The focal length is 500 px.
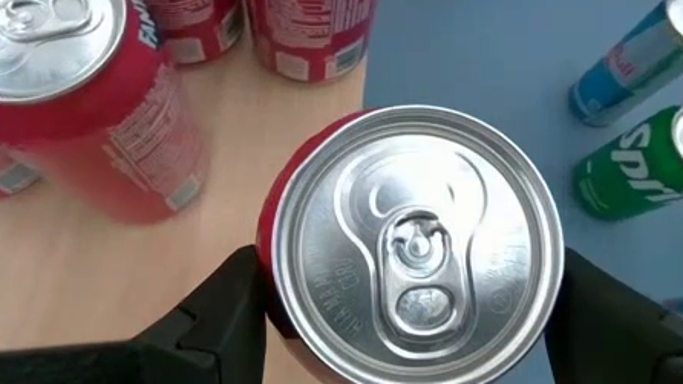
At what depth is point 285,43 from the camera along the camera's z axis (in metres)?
0.236

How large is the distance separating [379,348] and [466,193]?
0.033 meters

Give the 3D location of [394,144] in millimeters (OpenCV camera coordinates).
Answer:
(10, -9, 97)

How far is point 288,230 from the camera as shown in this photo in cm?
9.2

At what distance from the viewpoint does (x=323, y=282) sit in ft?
0.295

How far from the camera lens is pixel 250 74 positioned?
0.272 m

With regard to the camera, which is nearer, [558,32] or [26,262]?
[26,262]

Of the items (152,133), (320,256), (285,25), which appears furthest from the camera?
(285,25)

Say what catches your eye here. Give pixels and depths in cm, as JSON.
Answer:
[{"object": "red can", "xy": [401, 256], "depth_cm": 9.1}]

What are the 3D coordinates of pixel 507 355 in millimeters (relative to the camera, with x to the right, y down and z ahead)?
(29, 29, 85)

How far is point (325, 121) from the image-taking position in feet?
0.885

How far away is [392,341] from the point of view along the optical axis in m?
0.087

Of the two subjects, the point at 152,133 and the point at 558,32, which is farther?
the point at 558,32

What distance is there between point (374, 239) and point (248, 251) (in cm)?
2.6

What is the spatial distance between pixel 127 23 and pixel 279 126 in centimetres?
12.7

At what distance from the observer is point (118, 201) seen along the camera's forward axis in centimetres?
20.0

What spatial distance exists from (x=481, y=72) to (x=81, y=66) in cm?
39.2

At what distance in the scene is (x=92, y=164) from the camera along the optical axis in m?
0.163
